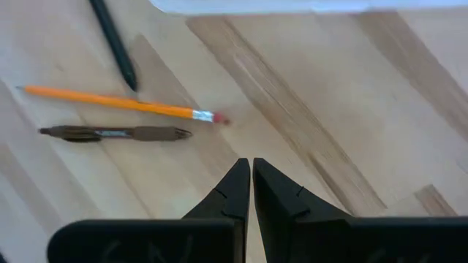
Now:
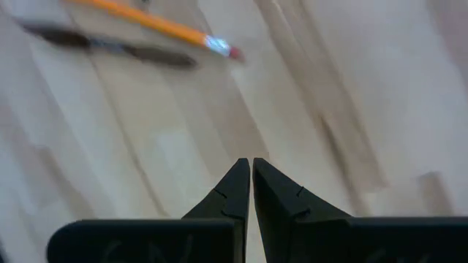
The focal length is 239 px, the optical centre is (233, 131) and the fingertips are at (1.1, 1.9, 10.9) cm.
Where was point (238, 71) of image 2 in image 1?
[226, 131]
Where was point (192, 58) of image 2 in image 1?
[181, 128]
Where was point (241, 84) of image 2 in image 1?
[231, 142]
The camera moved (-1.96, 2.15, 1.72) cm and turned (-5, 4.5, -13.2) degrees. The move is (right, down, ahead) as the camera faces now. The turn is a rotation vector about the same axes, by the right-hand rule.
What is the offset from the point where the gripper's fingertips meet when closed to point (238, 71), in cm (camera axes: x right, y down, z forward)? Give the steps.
Match in image 1: (226, 131)
Lens distortion: small
Corrected for the turn = (226, 131) rotated by (5, -4.5, 13.2) degrees = (210, 106)
Shift in y = 106 - 71 = 35 px
Pixels from centre = 106 - 131 = -25 px
Depth = (focal length · move down - pixels from centre · move ahead) / shift = (239 · 2.15 - (-25) · 1.72) / 35 = (513.85 - (-43)) / 35 = 556.85 / 35 = 15.9 cm
Right of the camera = (x - centre x) · depth / focal length = (238 - 233) · 15.9 / 239 = 0.3 cm
Down from the camera = (y - centre y) · depth / focal length = (71 - 131) · 15.9 / 239 = -4.0 cm
Offset = (right, down, depth) - fingertips = (0.3, -4.0, 15.9) - (1.1, 1.9, 10.9) = (-0.8, -5.9, 5.0) cm
Between the fingers? no
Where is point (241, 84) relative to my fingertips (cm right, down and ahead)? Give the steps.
Match in image 1: (231, 142)
Lens distortion: small
Corrected for the turn = (231, 142) rotated by (5, -4.5, 13.2) degrees = (212, 118)
Shift in y = 118 - 84 = 34 px
Pixels from centre = 118 - 131 = -13 px
Depth = (focal length · move down - pixels from centre · move ahead) / shift = (239 · 2.15 - (-13) · 1.72) / 34 = (513.85 - (-22.36)) / 34 = 536.21 / 34 = 15.8 cm
Right of the camera = (x - centre x) · depth / focal length = (241 - 233) · 15.8 / 239 = 0.5 cm
Down from the camera = (y - centre y) · depth / focal length = (84 - 131) · 15.8 / 239 = -3.1 cm
Offset = (right, down, depth) - fingertips = (0.5, -3.1, 15.8) - (1.1, 1.9, 10.9) = (-0.6, -5.0, 4.9) cm
Between the fingers? no
